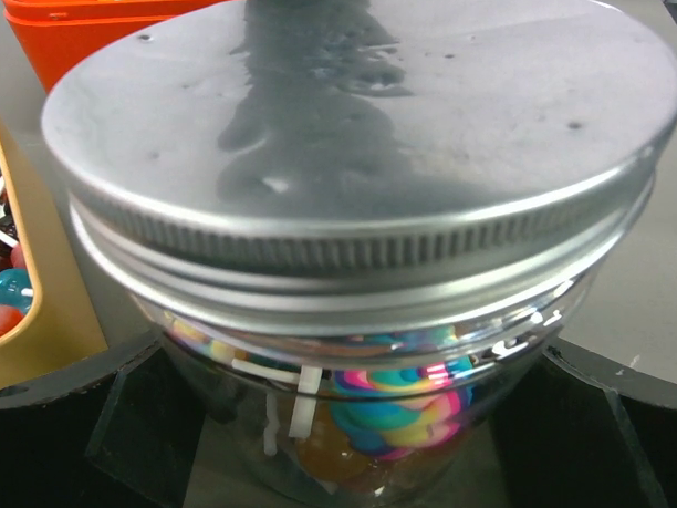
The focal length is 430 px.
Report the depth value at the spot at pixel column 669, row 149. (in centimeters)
22.4 cm

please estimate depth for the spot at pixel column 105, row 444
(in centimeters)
7.9 cm

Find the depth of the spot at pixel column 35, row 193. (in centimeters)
14.7 cm

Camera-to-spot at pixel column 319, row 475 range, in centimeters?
9.2 cm

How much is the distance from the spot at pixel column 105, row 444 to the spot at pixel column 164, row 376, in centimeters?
2.5 cm

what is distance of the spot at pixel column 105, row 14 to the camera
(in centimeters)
19.5 cm

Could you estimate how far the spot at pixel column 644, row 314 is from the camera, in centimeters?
15.7 cm

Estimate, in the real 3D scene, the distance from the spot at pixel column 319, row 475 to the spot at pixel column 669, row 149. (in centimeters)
24.5 cm

